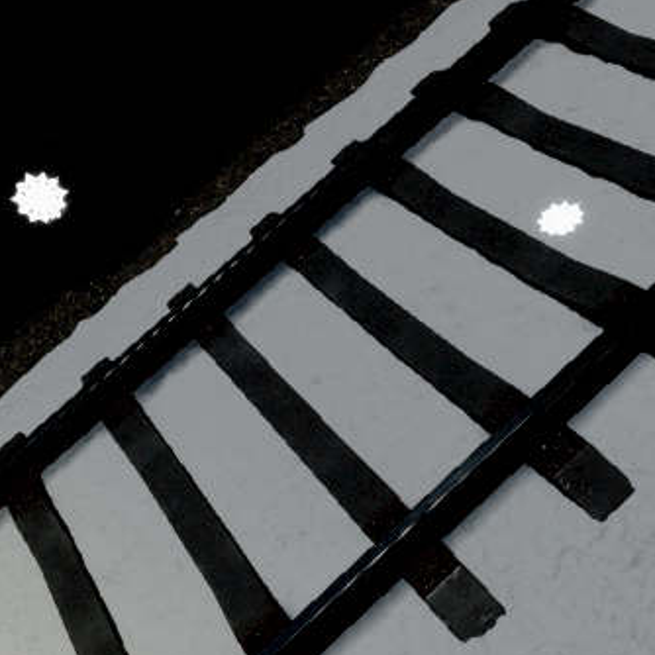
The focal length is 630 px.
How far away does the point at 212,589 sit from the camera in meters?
2.97

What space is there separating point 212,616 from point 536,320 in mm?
2215

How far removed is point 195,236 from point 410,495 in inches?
115

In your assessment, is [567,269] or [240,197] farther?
[240,197]

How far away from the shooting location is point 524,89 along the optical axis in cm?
433

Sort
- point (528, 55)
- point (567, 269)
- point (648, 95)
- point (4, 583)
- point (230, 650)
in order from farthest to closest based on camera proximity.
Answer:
point (528, 55) → point (648, 95) → point (4, 583) → point (567, 269) → point (230, 650)

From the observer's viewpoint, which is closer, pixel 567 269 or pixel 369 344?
pixel 567 269

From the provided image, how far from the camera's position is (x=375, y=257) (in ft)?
13.0

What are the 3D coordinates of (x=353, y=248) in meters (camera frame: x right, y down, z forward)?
(0.18, -0.47, 4.08)

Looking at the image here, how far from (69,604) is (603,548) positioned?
2725 millimetres

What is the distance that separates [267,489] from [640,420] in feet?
6.08

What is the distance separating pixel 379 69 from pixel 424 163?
147cm

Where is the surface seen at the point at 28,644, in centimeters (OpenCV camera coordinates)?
(-162, 172, 324)

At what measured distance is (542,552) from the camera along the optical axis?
2518 mm

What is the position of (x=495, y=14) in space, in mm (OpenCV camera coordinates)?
(1256, -2253, 5037)

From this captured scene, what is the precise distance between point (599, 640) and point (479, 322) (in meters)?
1.69

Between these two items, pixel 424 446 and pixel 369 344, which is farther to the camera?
pixel 369 344

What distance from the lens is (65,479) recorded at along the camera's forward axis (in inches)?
151

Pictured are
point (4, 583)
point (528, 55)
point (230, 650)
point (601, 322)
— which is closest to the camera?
point (230, 650)

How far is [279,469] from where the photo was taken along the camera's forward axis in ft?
10.8

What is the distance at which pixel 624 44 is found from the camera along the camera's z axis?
13.6 ft

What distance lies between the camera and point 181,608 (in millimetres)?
3046

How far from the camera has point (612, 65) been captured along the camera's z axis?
13.6 feet
